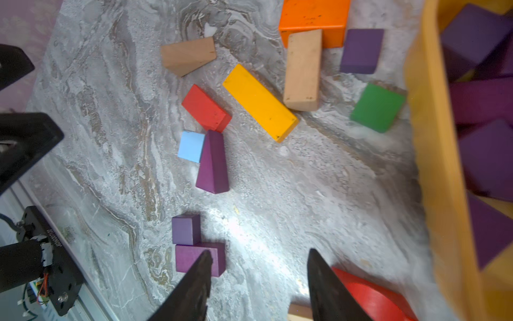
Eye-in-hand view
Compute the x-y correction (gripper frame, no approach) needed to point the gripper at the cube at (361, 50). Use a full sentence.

Move the gripper 3.5 inches to the right and 3.8 inches up.

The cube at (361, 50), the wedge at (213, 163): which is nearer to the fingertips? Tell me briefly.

the wedge

